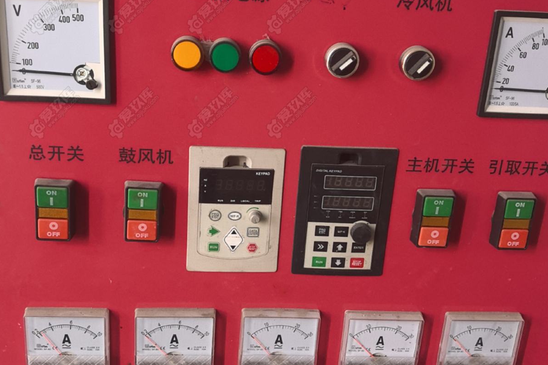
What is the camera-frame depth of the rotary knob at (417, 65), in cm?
60.3
